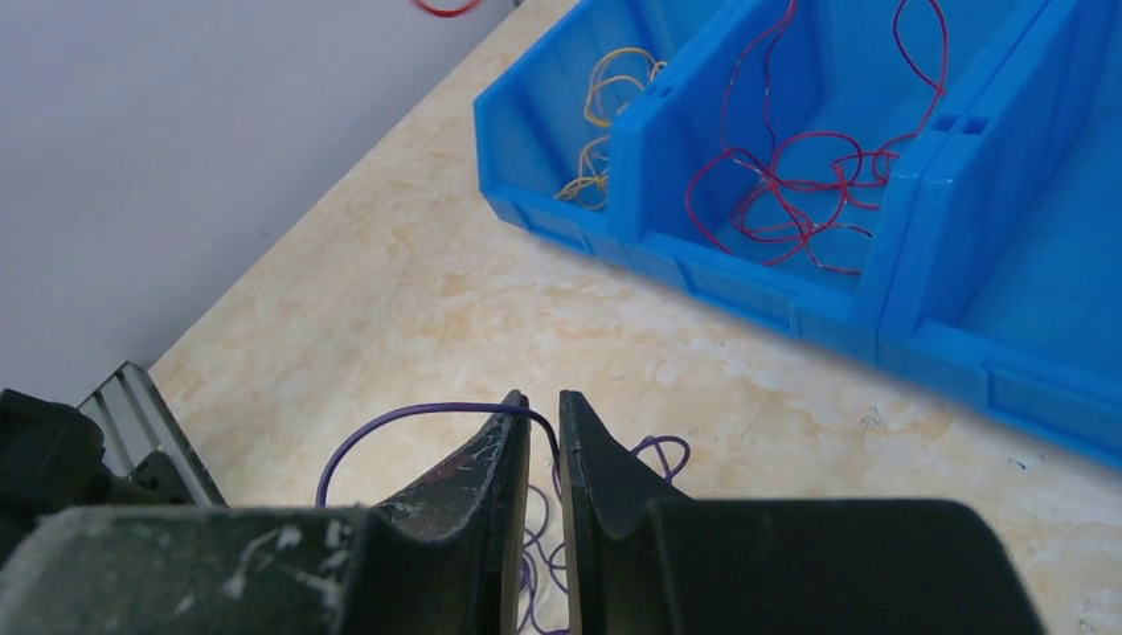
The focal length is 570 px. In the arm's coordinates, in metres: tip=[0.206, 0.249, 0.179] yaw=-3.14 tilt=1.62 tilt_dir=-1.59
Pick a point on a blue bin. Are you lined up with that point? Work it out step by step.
Blue bin: pixel (1018, 148)
Spot straight below the gripper: (700, 596)
Gap right in the picture ≈ 0.182 m
Gap up in the picture ≈ 0.134 m
Picture right, in the arm's axes = (cos(yaw), sin(yaw)) = (cos(-3.14), sin(-3.14)) = (-1.000, -0.002)
Picture up, in the arm's axes = (-sin(yaw), cos(yaw)) = (0.002, -1.000)
Move = gap right × picture right + gap up × picture up = 0.182 × (-1.000, -0.002) + 0.134 × (0.002, -1.000) = (-0.182, -0.134) m
Goal = tip + move = (0.206, 0.249) + (-0.182, -0.134) = (0.024, 0.115) m
Distance to move = √((-0.182)² + (-0.134)²) = 0.226 m
Lined up (within 0.02 m)? 0.226 ≥ 0.02, so no
